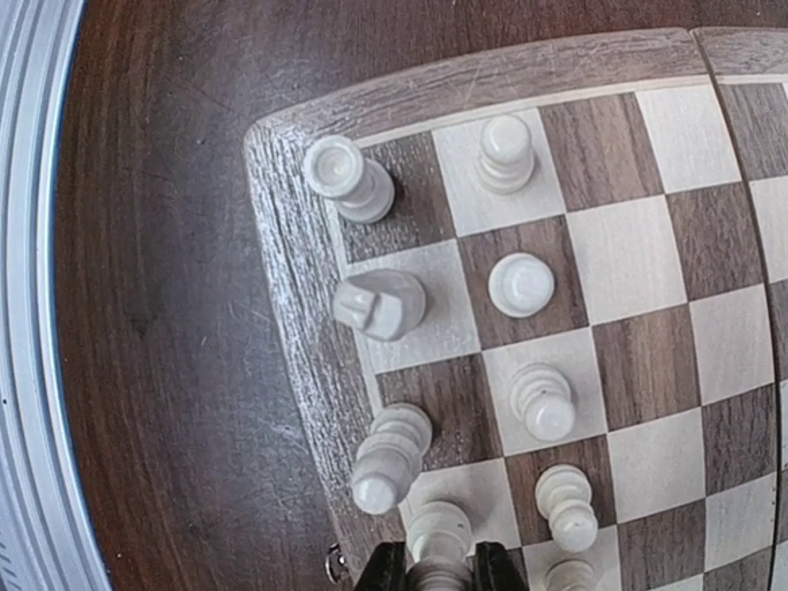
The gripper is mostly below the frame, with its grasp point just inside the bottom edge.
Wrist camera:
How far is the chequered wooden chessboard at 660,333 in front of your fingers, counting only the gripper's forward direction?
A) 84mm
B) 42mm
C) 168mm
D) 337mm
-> B) 42mm
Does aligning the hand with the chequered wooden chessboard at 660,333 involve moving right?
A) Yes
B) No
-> A) Yes
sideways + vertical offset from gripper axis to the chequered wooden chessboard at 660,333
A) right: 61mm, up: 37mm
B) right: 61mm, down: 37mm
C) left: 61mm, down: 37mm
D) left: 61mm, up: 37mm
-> A) right: 61mm, up: 37mm
